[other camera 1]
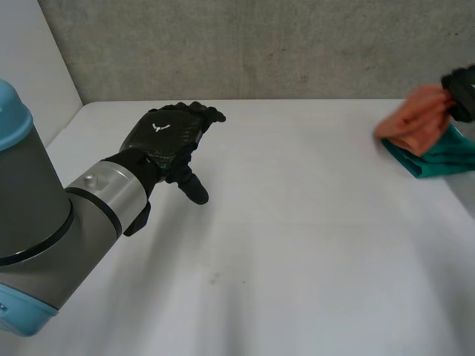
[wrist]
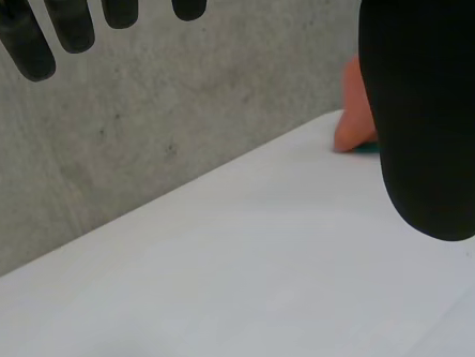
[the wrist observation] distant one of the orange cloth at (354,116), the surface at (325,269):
the orange cloth at (354,116)
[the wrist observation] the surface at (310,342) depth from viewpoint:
13.4 inches
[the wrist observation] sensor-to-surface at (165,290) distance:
18.3 inches
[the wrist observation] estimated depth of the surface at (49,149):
25.8 inches
